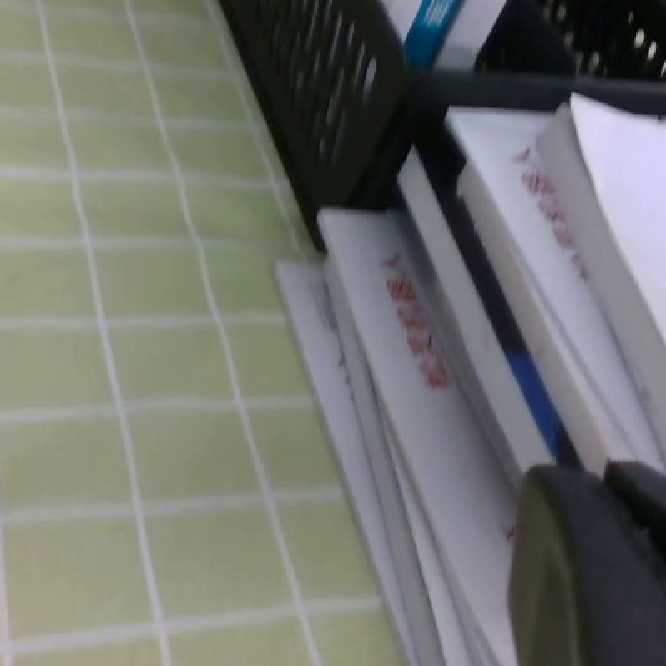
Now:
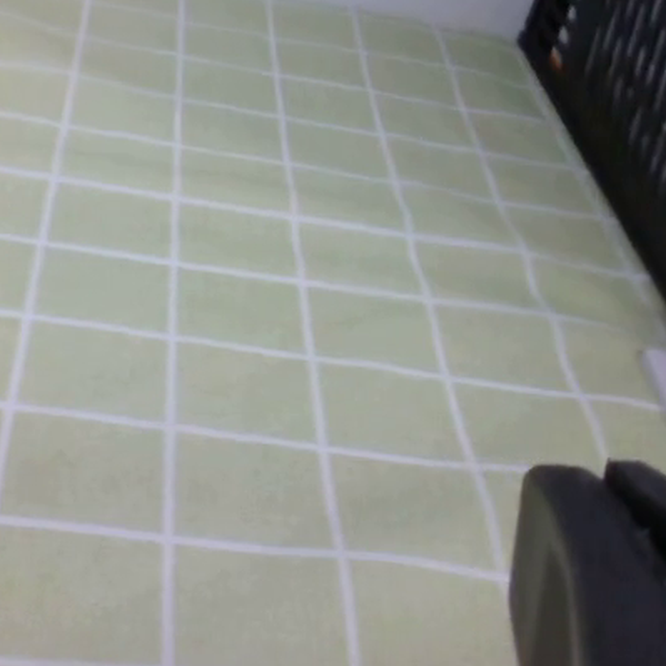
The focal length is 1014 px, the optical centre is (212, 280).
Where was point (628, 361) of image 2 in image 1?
[264, 276]
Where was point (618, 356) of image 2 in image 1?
[256, 272]
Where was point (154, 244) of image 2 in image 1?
out of view
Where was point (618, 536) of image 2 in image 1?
on the gripper
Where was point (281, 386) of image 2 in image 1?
out of view
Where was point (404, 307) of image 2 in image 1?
[66, 255]
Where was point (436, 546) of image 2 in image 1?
[82, 491]
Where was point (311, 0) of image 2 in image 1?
out of view
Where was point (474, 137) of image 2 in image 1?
[142, 50]
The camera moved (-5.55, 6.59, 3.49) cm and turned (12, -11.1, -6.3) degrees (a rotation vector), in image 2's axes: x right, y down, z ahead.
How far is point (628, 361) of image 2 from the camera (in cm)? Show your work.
Same point in image 1: (264, 276)
Lens distortion: small
Without the rotation = (264, 276) rotated by (-12, 11.1, 6.3) degrees = (457, 512)
Disparity in x = 457 − 628 = -171 px
Pixels from centre = 457 − 212 = 245 px
Depth = (focal length × move right − pixels from centre × move ahead) / disparity = (1014 × (-5.55) − 245 × 3.49) / (-171) = (-5627.7 − 855.05) / (-171) = -6482.75 / (-171) = 37.9 cm
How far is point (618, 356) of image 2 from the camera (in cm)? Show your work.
Same point in image 1: (256, 272)
Lens distortion: small
Without the rotation = (256, 272) rotated by (-12, 11.1, 6.3) degrees = (449, 507)
Disparity in x = 449 − 618 = -169 px
Pixels from centre = 449 − 212 = 237 px
Depth = (focal length × move right − pixels from centre × move ahead) / disparity = (1014 × (-5.55) − 237 × 3.49) / (-169) = (-5627.7 − 827.13) / (-169) = -6454.83 / (-169) = 38.2 cm
